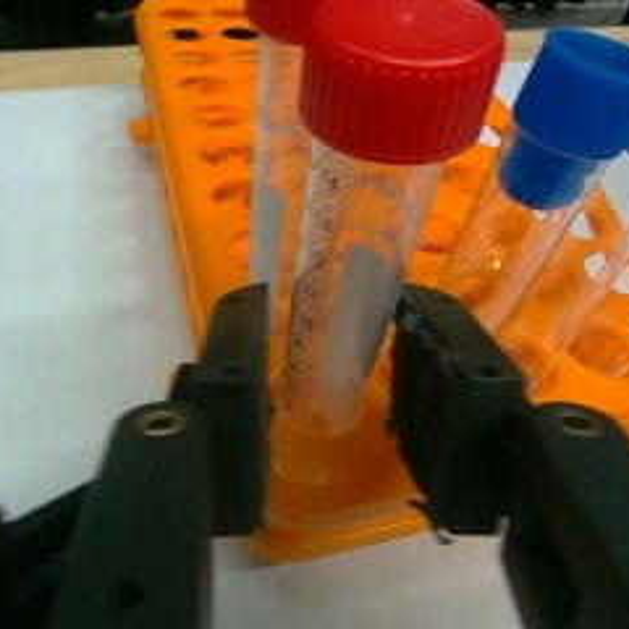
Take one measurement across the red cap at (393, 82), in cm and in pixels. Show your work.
True size ≈ 1.8 cm
Edges: (305, 82), (494, 82)
Size in pixels = 494 − 305 = 189 px
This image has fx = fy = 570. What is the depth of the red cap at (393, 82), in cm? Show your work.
Depth = focal length × true size / size in pixels = 570 × 1.8 / 189 = 5.4 cm
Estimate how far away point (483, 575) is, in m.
0.139
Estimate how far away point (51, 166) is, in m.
0.243
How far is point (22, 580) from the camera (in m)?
0.060
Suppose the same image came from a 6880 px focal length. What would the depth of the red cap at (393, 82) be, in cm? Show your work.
Depth = focal length × true size / size in pixels = 6880 × 1.8 / 189 = 65.5 cm
